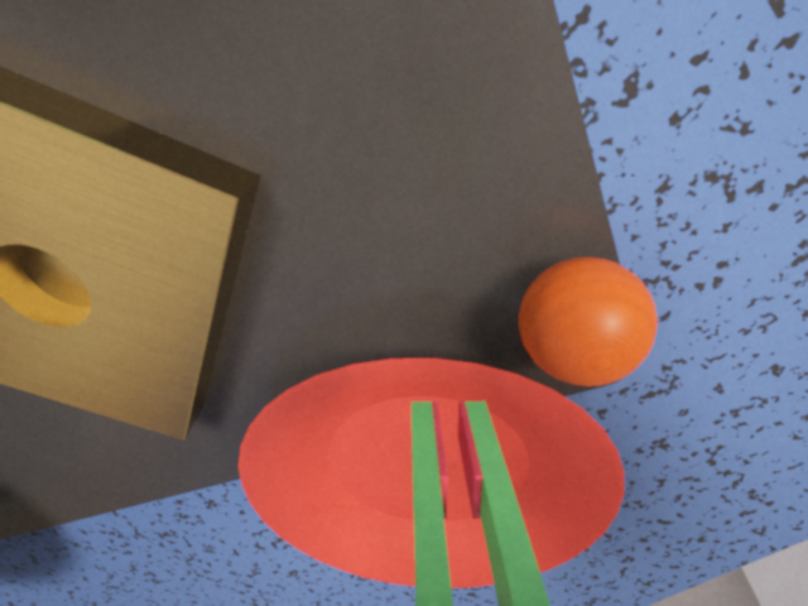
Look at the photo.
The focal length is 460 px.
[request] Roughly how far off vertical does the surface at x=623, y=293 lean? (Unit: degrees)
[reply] 27°.
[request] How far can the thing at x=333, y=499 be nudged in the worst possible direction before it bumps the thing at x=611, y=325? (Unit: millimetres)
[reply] 9 millimetres.
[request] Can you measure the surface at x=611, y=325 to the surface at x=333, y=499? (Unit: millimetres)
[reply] 184 millimetres.
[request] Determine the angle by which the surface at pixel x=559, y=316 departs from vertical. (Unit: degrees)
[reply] 38°.
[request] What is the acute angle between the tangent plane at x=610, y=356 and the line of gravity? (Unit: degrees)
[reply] 81°.
